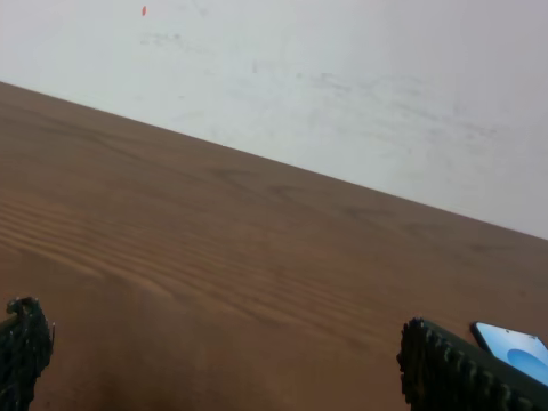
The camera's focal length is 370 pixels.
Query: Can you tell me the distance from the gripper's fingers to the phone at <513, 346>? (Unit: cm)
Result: 40.4
